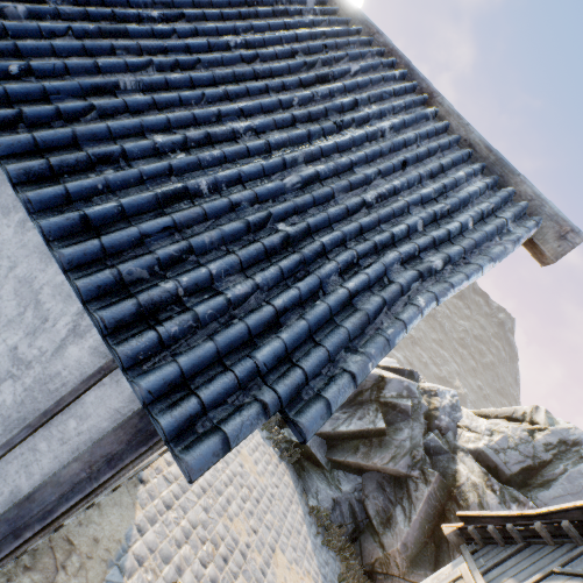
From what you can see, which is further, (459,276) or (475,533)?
(475,533)

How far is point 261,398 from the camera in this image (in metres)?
1.81

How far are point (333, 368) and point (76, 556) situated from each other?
159 inches

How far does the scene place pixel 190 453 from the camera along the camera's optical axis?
1.58 metres

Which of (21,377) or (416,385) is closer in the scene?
(21,377)

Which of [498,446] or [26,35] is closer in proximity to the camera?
[26,35]

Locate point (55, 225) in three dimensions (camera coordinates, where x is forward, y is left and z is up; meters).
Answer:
(1.79, 1.16, 0.33)

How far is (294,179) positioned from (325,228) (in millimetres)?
418

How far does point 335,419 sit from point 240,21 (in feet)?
34.5

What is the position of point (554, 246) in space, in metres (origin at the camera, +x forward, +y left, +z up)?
(3.62, -2.53, 0.44)

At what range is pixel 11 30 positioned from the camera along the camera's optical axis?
7.54 ft

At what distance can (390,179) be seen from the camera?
3.13 meters

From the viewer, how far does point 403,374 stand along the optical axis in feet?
43.2

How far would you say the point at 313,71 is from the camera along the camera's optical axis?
3.46m

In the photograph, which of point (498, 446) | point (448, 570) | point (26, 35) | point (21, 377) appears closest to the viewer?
point (26, 35)

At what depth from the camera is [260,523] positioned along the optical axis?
7.51m

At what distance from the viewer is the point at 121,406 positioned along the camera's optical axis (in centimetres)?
264

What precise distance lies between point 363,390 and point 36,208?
11512 mm

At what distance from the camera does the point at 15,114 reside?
1995mm

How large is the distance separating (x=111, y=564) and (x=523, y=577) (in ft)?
17.3

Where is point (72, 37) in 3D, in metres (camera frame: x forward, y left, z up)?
(2.52, 1.52, 1.77)

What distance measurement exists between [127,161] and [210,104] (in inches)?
35.9

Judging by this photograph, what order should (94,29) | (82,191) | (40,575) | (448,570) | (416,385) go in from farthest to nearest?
(416,385), (448,570), (40,575), (94,29), (82,191)
